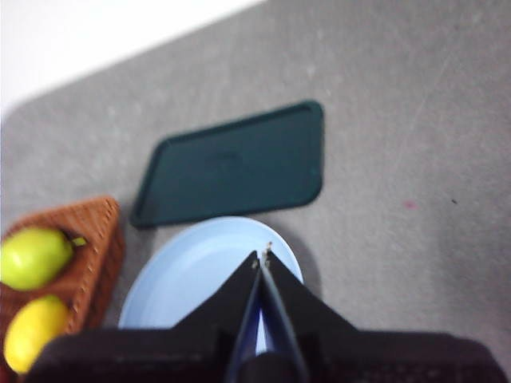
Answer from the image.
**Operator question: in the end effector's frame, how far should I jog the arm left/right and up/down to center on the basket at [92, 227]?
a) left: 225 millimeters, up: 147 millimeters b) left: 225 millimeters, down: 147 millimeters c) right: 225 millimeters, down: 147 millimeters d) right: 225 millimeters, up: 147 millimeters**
b)

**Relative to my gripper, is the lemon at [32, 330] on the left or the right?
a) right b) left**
b)

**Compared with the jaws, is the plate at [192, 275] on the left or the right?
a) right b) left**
b)

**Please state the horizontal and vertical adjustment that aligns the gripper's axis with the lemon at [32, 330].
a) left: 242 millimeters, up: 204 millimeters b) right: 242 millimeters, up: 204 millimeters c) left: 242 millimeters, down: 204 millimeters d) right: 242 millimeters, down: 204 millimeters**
c)

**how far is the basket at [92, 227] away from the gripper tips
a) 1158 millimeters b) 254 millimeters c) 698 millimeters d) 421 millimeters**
d)

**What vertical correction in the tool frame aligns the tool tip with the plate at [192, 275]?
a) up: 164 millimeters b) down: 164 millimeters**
b)

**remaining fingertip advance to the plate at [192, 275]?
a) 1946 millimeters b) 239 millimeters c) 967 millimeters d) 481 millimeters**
b)

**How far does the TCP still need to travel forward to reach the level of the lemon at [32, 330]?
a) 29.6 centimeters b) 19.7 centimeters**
b)

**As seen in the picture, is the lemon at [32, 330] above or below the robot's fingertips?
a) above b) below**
b)

